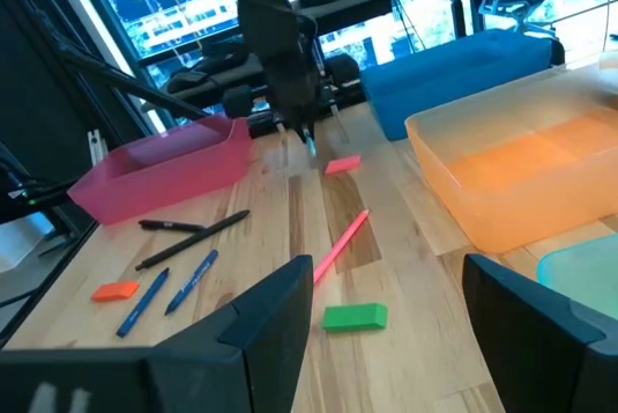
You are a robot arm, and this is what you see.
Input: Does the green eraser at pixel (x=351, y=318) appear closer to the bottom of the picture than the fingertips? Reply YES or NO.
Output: YES.
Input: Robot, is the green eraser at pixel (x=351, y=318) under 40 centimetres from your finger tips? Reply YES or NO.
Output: YES
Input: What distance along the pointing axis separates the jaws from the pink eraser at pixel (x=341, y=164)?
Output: Something like 40.6 centimetres.
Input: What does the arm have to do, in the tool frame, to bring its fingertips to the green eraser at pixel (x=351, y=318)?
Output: You'd move 1.6 centimetres to the left, 12.6 centimetres down and 14.2 centimetres forward.
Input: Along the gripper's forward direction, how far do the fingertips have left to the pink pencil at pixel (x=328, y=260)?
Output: About 21.9 centimetres, forward only.
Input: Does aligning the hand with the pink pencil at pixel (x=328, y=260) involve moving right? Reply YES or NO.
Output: NO
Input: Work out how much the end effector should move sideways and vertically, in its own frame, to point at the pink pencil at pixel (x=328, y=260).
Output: The alignment correction needed for the pink pencil at pixel (x=328, y=260) in the gripper's frame is 3.9 centimetres to the left and 11.9 centimetres down.
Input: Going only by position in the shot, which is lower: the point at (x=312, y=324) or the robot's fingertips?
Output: The point at (x=312, y=324) is lower in the shot.
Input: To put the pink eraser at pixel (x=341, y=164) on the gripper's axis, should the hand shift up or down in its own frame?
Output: For pointing at the pink eraser at pixel (x=341, y=164), the required vertical shift in the gripper's own frame is down.
